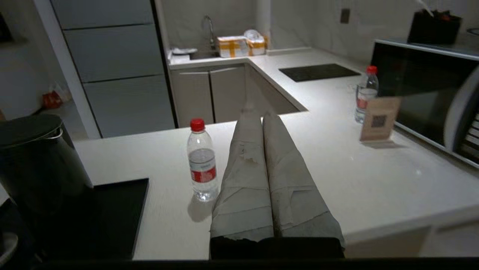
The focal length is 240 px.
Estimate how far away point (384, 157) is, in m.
0.742
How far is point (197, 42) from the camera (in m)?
2.423
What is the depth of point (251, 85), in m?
2.106
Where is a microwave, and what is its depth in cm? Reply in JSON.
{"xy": [423, 94], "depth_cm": 77.0}
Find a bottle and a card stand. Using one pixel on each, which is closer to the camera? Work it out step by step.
Bottle: pixel (201, 161), depth: about 55.9 cm
Card stand: pixel (377, 119), depth: about 79.5 cm
Depths: 55.9 < 79.5
Answer: bottle
